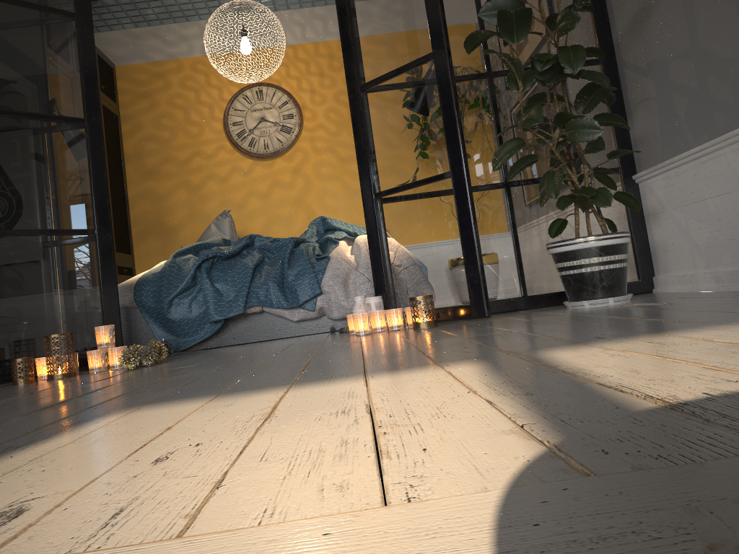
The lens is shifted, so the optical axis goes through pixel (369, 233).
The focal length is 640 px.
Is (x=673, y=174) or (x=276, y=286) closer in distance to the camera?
(x=673, y=174)

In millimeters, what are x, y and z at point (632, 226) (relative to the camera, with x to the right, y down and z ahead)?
(1326, -37, 3219)

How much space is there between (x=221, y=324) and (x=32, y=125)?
136 cm

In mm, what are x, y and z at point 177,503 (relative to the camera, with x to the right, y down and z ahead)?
(-172, 243, 574)

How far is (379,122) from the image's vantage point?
315 cm

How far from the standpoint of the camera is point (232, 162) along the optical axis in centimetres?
591

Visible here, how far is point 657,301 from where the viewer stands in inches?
97.7

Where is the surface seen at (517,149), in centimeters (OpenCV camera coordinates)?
(63, -36, 271)

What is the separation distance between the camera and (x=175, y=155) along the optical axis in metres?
5.90

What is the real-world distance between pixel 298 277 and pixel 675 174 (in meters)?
1.95

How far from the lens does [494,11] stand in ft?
8.57

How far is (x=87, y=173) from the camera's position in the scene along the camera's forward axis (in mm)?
3130

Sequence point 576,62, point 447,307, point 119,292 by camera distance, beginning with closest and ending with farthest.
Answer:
point 576,62
point 447,307
point 119,292

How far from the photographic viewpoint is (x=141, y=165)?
19.3 feet

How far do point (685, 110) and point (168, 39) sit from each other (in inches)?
189

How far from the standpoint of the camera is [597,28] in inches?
131

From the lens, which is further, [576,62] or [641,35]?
[641,35]

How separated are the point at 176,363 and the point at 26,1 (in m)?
1.90

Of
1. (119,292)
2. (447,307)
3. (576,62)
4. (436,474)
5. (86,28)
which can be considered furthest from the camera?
(119,292)

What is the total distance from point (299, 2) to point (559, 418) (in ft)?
19.1

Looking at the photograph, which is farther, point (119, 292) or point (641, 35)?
point (119, 292)

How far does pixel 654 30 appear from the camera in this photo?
9.52 feet

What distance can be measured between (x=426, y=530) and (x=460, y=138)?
2485 millimetres
